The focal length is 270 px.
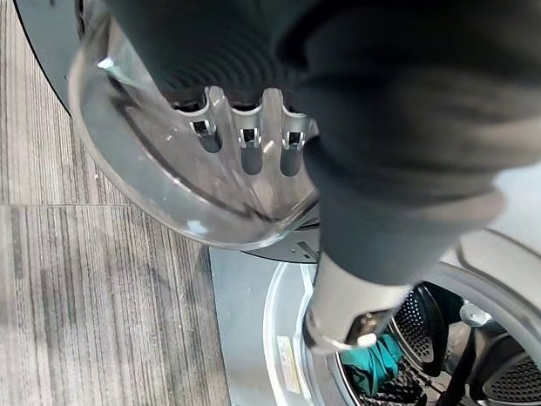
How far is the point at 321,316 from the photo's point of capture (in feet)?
0.358

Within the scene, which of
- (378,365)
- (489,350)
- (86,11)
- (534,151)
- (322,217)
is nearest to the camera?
(534,151)

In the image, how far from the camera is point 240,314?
532 millimetres

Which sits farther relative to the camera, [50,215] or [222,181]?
[50,215]

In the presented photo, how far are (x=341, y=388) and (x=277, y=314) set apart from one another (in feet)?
0.495

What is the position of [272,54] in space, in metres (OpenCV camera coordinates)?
(0.001, -0.036, 0.069)

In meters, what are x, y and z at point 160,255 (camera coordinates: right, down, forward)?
(-0.230, 0.112, 0.575)

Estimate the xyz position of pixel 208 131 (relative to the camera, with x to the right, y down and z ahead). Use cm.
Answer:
(-3.3, -3.8, 14.8)

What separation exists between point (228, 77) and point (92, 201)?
0.543 meters

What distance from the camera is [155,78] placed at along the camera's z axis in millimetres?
87

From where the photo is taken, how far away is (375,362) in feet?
1.388

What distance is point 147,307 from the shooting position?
1.734 feet

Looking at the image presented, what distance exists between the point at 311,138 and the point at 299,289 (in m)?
0.403

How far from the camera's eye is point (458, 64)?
48mm

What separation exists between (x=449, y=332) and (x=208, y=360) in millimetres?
571

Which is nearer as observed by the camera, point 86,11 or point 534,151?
point 534,151

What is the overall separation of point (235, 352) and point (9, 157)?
526 millimetres

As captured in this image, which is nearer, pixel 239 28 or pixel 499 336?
pixel 239 28

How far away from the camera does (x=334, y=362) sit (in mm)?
428

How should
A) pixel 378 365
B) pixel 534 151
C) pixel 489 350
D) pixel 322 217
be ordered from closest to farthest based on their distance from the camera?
pixel 534 151 < pixel 322 217 < pixel 378 365 < pixel 489 350

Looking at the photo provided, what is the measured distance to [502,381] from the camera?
52.3 centimetres

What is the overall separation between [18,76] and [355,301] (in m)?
0.673

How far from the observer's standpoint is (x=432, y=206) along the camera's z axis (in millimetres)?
65
